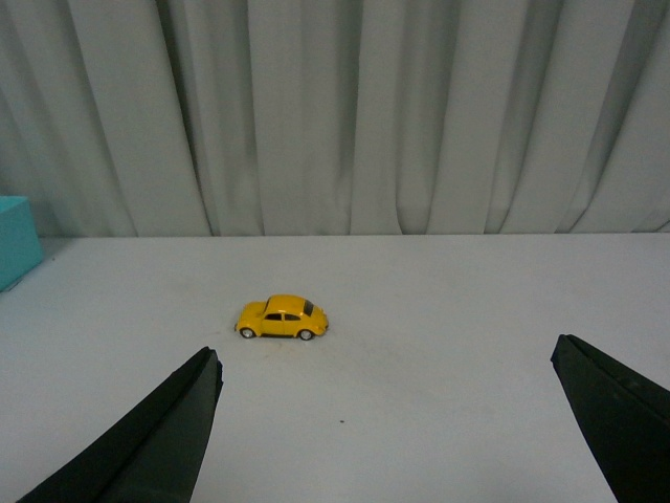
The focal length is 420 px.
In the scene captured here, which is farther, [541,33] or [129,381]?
[541,33]

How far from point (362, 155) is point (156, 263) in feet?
1.19

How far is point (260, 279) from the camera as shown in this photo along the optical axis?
612 millimetres

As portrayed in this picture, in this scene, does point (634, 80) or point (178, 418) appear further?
point (634, 80)

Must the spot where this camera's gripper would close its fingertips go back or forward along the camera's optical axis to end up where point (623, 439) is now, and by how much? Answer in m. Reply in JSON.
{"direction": "back", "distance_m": 0.022}

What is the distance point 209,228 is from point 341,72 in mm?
322

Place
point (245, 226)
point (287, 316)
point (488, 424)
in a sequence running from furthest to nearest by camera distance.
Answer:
1. point (245, 226)
2. point (287, 316)
3. point (488, 424)

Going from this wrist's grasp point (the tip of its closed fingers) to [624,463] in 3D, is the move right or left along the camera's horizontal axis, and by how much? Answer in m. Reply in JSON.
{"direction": "right", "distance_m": 0.048}

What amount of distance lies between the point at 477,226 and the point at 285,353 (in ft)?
1.24

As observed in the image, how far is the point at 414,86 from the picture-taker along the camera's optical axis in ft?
1.85

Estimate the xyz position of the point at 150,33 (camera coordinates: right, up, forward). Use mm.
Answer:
(-229, 276, 511)

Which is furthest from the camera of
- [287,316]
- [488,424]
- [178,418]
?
[287,316]

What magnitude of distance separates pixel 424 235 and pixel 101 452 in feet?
2.25

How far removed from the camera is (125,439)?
0.07 meters

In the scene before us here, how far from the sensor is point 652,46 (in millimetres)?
523

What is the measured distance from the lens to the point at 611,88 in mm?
564

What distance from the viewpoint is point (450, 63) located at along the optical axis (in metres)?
0.56

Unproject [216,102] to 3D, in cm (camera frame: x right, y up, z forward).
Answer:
(-16.3, 21.1, 56.7)

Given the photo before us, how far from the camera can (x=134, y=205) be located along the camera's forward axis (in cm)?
64.8

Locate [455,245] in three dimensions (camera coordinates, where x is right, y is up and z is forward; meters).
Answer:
(0.200, 0.018, 0.693)

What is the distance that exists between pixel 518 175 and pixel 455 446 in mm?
429

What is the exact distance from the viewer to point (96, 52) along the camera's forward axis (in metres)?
0.52

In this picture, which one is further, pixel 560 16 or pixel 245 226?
pixel 245 226

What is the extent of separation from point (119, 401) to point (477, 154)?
54.9 cm

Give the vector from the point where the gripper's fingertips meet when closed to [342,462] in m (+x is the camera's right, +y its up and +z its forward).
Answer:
(-0.001, -0.156, 0.259)

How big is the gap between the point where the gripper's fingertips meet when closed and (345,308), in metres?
0.45

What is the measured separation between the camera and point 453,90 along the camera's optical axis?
55.6cm
